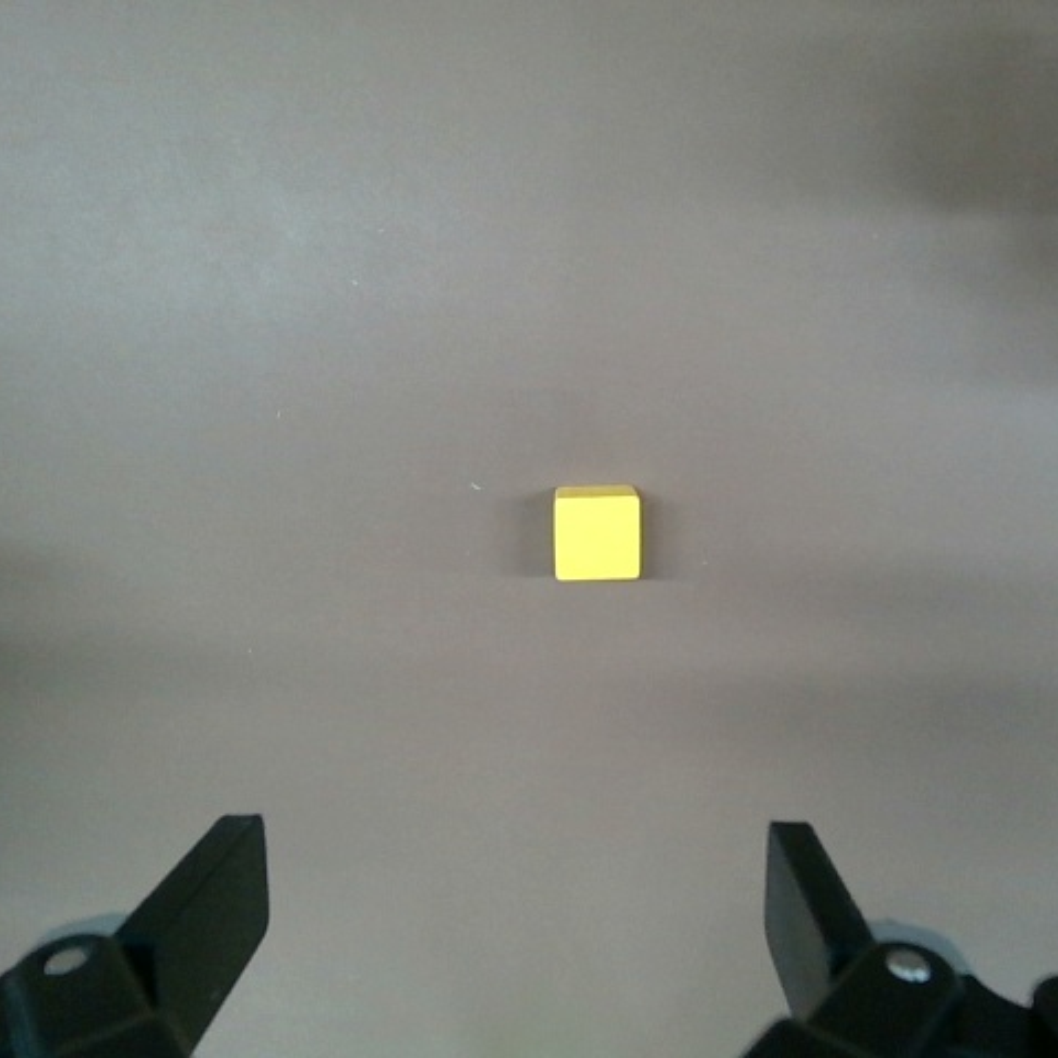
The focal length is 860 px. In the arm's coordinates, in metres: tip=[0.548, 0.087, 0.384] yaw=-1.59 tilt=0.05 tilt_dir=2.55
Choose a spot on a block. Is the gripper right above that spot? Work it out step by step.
Block: at (598, 534)
Spot straight below the gripper: (573, 541)
Offset right in the picture ≈ 0.015 m
Offset up in the picture ≈ 0.003 m
Picture right, in the arm's axes = (cos(yaw), sin(yaw)) = (cos(-1.59), sin(-1.59)) = (-0.019, -1.000)
Picture up, in the arm's axes = (-sin(yaw), cos(yaw)) = (1.000, -0.019)
Move = offset right × picture right + offset up × picture up = 0.015 × (-0.019, -1.000) + 0.003 × (1.000, -0.019) = (0.003, -0.015) m
Target = tip + move = (0.548, 0.087) + (0.003, -0.015) = (0.551, 0.072) m
Length of the move = √(0.003² + (-0.015)²) = 0.015 m
Lined up (within 0.02 m)? 0.015 < 0.02, so yes
